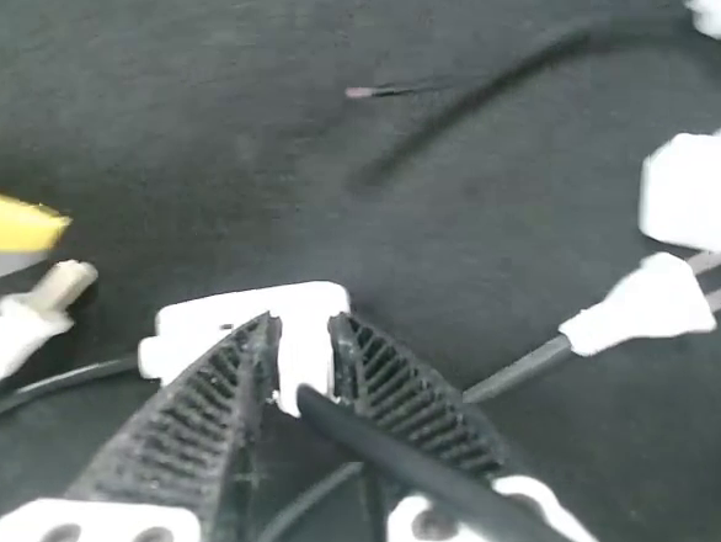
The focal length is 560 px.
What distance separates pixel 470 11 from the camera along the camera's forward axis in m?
0.195

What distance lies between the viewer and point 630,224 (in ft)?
0.612

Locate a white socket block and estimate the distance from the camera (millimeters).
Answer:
(201, 328), 157 millimeters

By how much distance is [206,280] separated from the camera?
171 mm

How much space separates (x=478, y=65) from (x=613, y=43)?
50mm

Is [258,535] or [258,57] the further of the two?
[258,57]

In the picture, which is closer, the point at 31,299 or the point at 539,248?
the point at 31,299

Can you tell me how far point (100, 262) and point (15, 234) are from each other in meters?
0.039

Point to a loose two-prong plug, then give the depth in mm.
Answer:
[644,307], 174 mm

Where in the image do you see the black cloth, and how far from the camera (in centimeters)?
(208, 116), 18.0 centimeters

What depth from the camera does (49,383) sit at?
16.3 centimetres

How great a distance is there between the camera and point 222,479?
0.083 m

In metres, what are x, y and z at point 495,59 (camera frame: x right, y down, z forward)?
(0.046, -0.073, 0.192)

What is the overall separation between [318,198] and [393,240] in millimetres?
28

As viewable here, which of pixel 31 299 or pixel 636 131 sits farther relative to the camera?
pixel 636 131

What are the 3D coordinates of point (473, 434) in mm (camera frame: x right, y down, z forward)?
(18, 26, 92)

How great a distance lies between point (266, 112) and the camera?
0.598 ft

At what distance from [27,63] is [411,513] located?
0.603 feet

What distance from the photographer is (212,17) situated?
7.34 inches

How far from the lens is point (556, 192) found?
0.186 metres
